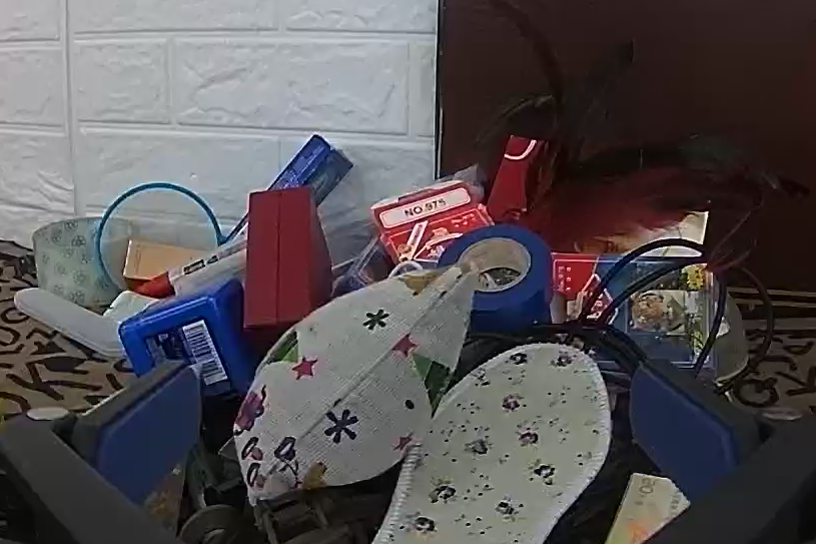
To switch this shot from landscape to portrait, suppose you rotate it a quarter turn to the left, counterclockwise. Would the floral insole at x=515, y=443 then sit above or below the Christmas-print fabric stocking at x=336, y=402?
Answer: above
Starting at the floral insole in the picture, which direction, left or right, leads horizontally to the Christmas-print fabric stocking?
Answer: left
